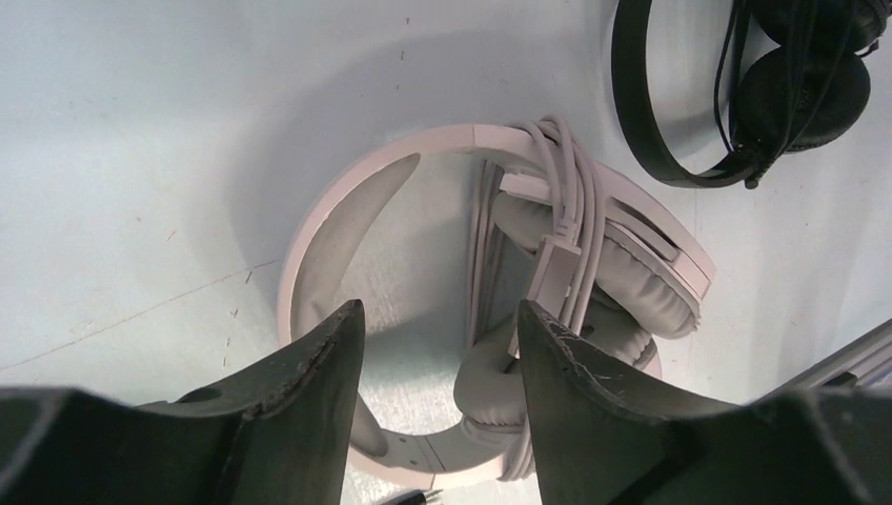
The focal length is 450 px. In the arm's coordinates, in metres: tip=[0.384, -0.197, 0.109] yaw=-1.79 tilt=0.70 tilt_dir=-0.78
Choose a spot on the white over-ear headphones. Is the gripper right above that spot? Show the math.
White over-ear headphones: pixel (624, 274)
Going straight down, the gripper lands at: (366, 235)
Gap right in the image ≈ 0.083 m
Gap up in the image ≈ -0.002 m
Image right, in the arm's axes = (cos(yaw), sin(yaw)) = (cos(-1.79), sin(-1.79)) = (-0.217, -0.976)
Image up, in the arm's axes = (-sin(yaw), cos(yaw)) = (0.976, -0.217)
Move = gap right · image right + gap up · image up = 0.083 · (-0.217, -0.976) + (-0.002) · (0.976, -0.217) = (-0.020, -0.081) m
New position = tip + move = (0.384, -0.197) + (-0.020, -0.081) = (0.364, -0.278) m
Length of the move = √((-0.020)² + (-0.081)²) = 0.083 m
Lined up (within 0.02 m)? 0.083 ≥ 0.02, so no
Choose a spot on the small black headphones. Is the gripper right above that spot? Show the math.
Small black headphones: pixel (801, 95)
Going straight down, the gripper lands at: (366, 235)
Gap right in the image ≈ 0.261 m
Gap up in the image ≈ 0.071 m
Image right, in the arm's axes = (cos(yaw), sin(yaw)) = (cos(-1.79), sin(-1.79)) = (-0.217, -0.976)
Image up, in the arm's axes = (-sin(yaw), cos(yaw)) = (0.976, -0.217)
Move = gap right · image right + gap up · image up = 0.261 · (-0.217, -0.976) + 0.071 · (0.976, -0.217) = (0.013, -0.270) m
New position = tip + move = (0.384, -0.197) + (0.013, -0.270) = (0.397, -0.467) m
Length of the move = √(0.013² + (-0.270)²) = 0.270 m
Lined up (within 0.02 m)? 0.270 ≥ 0.02, so no
